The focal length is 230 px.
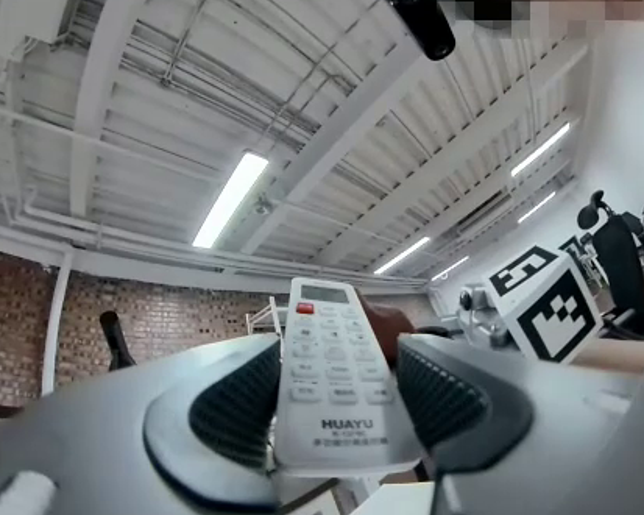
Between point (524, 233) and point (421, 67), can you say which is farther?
point (524, 233)

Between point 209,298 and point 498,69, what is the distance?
4.507m

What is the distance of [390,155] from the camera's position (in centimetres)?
262.6

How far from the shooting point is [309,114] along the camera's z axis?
75.62 inches

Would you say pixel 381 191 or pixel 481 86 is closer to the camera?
pixel 481 86

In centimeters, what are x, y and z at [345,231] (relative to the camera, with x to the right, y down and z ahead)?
(38.1, -41.4, 380.3)

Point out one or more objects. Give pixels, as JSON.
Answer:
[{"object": "remote control", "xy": [332, 372]}]

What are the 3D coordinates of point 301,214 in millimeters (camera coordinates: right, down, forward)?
(-273, -571, 3116)

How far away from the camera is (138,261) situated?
2.406 meters

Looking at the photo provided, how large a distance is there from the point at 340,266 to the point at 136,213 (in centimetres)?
359.7

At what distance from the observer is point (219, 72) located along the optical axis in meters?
1.379

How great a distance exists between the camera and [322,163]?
204.9cm

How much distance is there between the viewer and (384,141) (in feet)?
7.905

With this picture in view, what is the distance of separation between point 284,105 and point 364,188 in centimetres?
159.6

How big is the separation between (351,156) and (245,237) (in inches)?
61.66

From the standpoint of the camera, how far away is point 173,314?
244.8 centimetres

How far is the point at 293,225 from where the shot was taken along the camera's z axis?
3.276 metres

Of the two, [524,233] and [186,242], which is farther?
[524,233]
